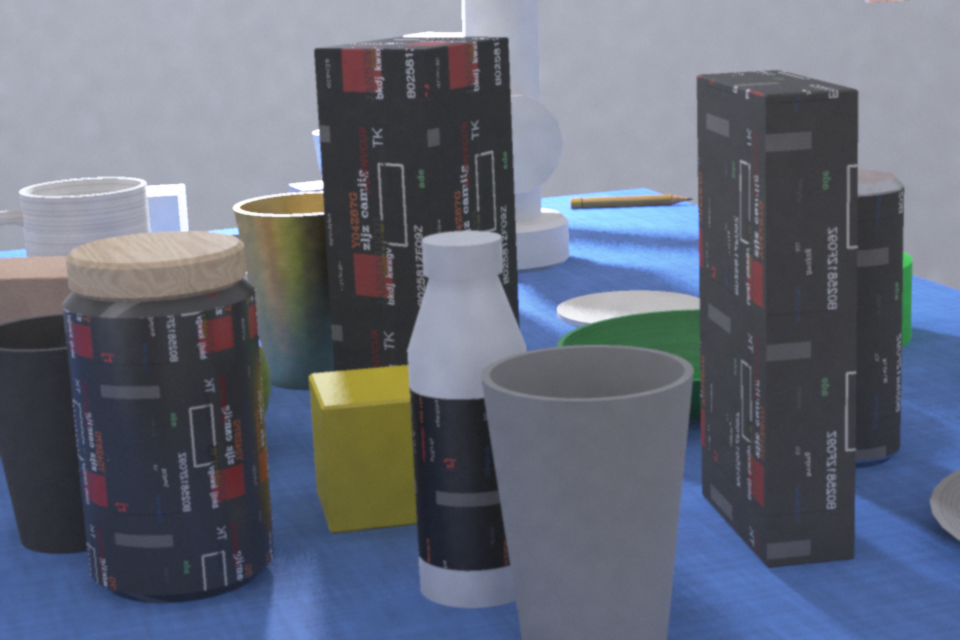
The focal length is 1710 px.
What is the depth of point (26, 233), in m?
1.126
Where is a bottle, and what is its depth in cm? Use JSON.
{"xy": [457, 420], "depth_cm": 63.8}
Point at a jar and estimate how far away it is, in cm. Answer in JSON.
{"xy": [168, 414], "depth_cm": 64.9}
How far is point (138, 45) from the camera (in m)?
3.925
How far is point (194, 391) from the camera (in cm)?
65.1
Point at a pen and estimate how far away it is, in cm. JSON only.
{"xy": [626, 201], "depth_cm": 151.3}
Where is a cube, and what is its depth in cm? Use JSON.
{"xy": [363, 448], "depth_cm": 73.4}
